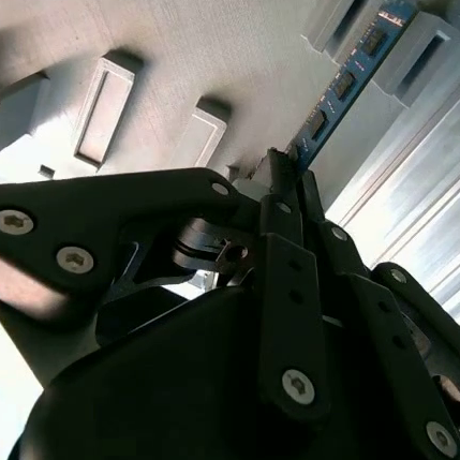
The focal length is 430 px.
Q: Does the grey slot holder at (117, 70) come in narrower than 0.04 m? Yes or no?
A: yes
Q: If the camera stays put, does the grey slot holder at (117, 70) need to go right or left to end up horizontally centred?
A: right
